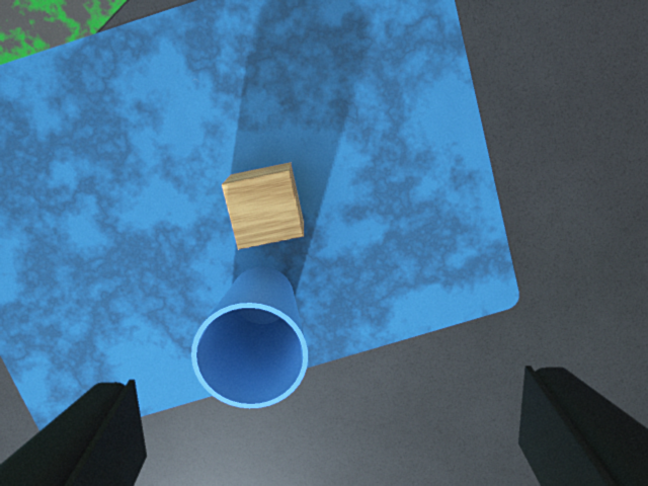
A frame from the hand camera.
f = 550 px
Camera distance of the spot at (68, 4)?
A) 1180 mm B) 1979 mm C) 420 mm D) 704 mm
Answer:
A
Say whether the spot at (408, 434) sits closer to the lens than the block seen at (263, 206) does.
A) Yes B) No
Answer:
B
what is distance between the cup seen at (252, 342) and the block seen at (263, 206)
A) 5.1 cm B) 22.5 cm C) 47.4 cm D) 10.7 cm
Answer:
D
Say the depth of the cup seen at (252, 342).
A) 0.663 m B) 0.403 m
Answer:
B
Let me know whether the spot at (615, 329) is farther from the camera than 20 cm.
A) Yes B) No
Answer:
A
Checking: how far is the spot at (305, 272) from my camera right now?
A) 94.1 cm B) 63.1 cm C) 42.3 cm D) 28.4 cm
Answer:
C
